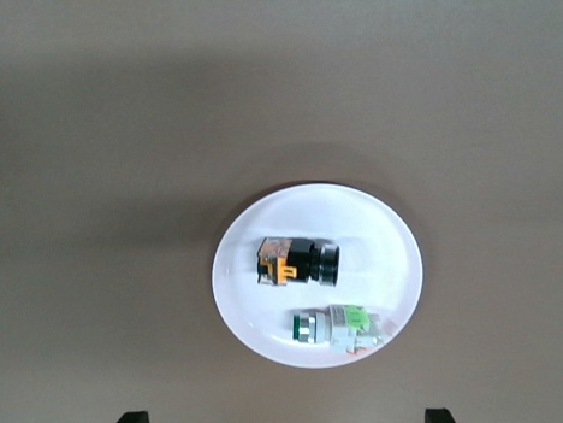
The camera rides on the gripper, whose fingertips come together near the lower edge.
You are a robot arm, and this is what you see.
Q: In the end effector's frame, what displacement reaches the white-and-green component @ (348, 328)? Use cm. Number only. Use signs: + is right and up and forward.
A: 4.0, -3.9, 24.5
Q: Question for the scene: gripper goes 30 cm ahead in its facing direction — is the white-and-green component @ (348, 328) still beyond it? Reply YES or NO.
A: NO
